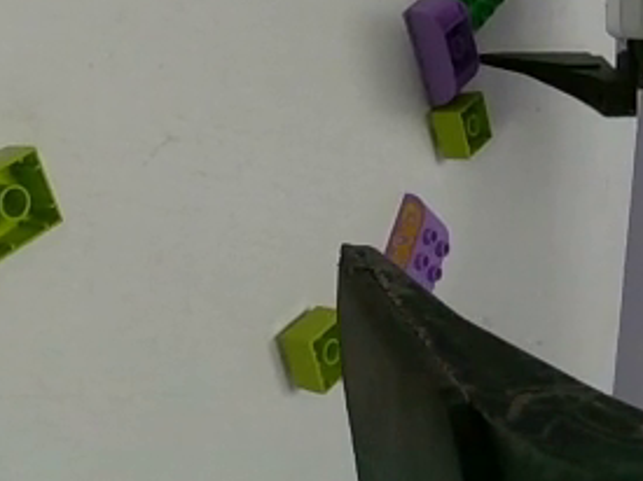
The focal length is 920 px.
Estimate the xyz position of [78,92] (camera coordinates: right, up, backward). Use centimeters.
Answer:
(-10.0, 6.1, -36.5)

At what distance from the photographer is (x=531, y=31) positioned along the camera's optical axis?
2.222ft

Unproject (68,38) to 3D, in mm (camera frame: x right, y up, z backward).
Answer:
(-102, 82, -359)

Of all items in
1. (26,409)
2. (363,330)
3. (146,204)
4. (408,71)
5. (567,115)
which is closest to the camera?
(363,330)

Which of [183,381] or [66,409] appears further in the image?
[183,381]

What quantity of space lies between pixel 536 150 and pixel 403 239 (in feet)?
0.620

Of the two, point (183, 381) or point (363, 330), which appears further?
point (183, 381)

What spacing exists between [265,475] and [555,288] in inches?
13.21

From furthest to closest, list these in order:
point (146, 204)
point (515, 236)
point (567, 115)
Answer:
point (567, 115) > point (515, 236) > point (146, 204)

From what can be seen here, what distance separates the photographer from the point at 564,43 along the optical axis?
28.37 inches

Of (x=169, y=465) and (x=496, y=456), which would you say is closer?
(x=496, y=456)

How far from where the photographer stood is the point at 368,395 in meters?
0.123

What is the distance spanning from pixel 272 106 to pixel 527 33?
28.3 cm

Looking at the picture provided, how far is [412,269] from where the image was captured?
21.53 inches

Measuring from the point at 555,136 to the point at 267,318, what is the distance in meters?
0.338

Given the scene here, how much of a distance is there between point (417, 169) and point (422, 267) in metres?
0.062

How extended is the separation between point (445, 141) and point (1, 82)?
31.0 cm

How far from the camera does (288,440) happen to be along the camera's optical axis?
493 millimetres

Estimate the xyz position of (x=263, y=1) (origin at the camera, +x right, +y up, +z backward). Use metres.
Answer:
(-0.029, 0.119, -0.449)

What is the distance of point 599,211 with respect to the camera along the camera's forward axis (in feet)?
2.591

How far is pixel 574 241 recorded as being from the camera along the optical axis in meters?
0.755

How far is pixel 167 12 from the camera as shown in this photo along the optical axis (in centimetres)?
39.9

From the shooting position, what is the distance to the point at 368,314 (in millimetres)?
122
